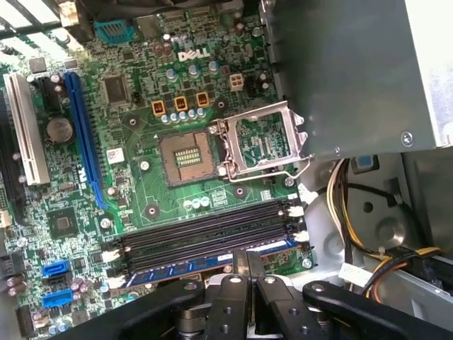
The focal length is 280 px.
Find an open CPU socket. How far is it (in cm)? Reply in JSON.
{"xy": [187, 156], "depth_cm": 23.5}
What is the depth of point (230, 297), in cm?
9.8
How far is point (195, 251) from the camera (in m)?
0.23
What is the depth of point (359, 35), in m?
0.13
